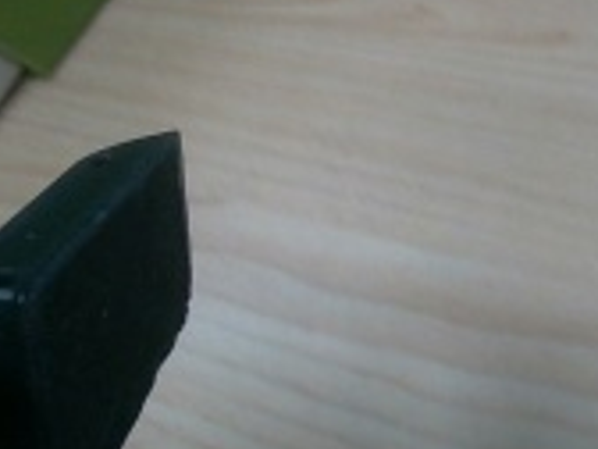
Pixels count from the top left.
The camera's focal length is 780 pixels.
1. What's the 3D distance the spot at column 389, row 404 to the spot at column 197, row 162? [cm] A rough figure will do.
I'd say 9 cm.
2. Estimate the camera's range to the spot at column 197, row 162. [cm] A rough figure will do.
I'd estimate 24 cm.
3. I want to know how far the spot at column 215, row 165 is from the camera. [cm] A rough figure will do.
24 cm, roughly.
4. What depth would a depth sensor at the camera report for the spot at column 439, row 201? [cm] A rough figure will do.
Depth: 22 cm.
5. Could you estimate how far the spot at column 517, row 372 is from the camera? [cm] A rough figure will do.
That's 19 cm.
